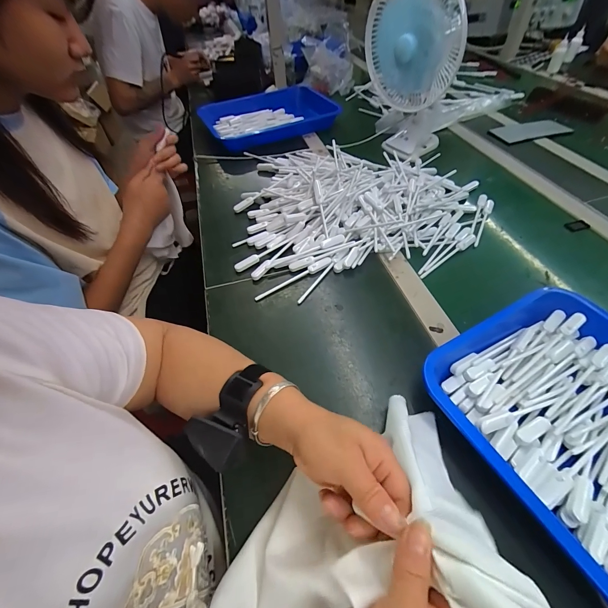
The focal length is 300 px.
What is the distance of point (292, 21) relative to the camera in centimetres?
145.6

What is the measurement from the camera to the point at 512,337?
38.8 cm

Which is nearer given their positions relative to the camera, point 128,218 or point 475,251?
point 475,251

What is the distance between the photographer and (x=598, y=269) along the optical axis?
49.4cm

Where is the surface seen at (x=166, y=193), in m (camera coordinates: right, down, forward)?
(-0.279, -0.224, 0.602)

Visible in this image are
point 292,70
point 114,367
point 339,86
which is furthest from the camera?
point 292,70

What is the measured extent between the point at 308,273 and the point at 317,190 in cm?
15.3

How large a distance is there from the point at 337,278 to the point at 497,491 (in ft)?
1.094

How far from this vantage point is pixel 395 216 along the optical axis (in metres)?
0.540

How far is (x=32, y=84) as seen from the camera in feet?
1.236

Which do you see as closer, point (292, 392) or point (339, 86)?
point (292, 392)

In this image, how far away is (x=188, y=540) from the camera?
249 mm

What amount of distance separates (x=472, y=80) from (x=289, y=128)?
28.60 inches

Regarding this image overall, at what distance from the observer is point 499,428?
0.996 feet

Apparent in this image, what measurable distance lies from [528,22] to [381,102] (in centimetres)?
69.7

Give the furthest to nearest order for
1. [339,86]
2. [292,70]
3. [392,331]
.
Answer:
[292,70]
[339,86]
[392,331]

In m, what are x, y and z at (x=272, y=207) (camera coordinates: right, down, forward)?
(-0.061, -0.189, 0.585)

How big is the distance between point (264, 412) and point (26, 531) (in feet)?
0.525

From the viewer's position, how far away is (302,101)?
93.4 cm

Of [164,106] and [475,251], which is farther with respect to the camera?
[164,106]

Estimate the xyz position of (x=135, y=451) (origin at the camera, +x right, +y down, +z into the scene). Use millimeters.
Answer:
(-137, 120, 241)

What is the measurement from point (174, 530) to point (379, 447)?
0.586ft

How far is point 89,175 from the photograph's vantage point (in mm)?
595
